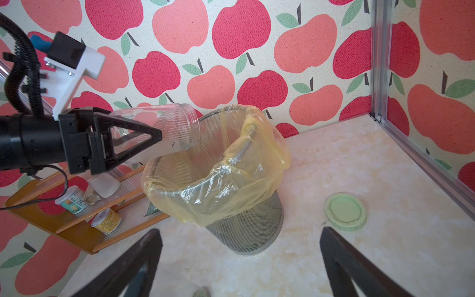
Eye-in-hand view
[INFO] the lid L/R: right
